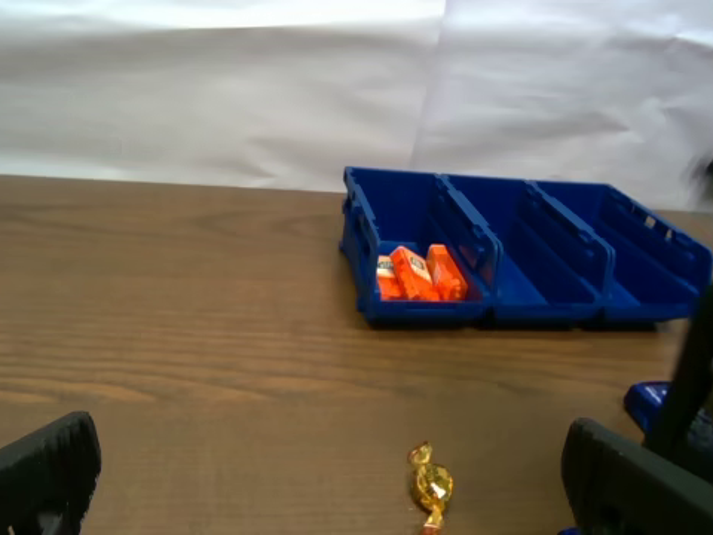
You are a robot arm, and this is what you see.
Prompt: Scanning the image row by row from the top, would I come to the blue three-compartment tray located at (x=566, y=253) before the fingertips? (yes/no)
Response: Yes.

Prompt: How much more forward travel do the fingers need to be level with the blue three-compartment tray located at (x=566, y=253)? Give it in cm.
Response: 32.4 centimetres.

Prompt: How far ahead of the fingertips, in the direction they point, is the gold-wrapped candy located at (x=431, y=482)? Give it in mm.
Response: 115 millimetres.

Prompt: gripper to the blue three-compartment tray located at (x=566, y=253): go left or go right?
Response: Right.

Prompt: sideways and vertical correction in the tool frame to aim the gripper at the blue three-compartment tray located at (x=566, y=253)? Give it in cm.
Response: 20.9 centimetres to the right, 10.3 centimetres down.

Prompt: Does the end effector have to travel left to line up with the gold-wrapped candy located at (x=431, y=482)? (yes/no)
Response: No.

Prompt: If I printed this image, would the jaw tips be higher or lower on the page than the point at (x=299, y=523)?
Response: Higher.

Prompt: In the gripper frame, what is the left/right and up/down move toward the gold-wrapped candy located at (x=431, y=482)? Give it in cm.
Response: 5.7 centimetres to the right, 14.8 centimetres down.

